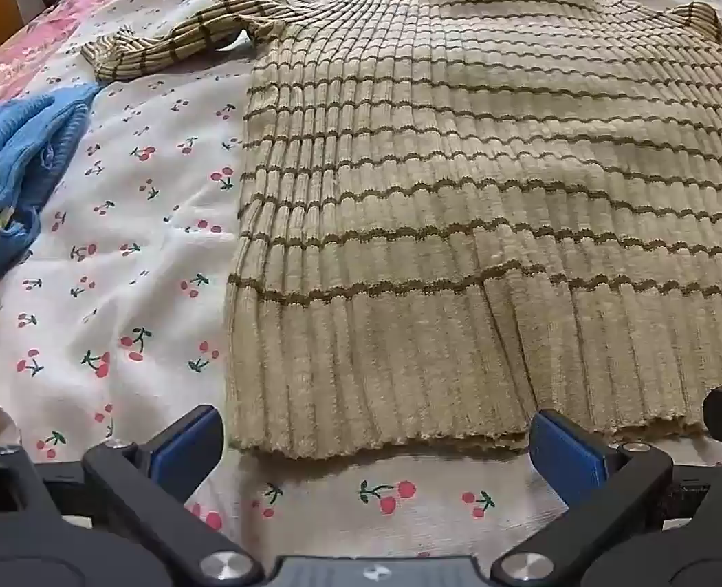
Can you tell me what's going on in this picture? A ribbed tan top with dark wavy stripes is spread out on a white cherry-print cloth, with a blue fabric item to the left and a gripper's two jaws in the foreground.
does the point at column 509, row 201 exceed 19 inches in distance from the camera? no
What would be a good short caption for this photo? Striped knit top laid out before a gripper
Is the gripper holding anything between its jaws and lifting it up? No, it isn't lifting anything.
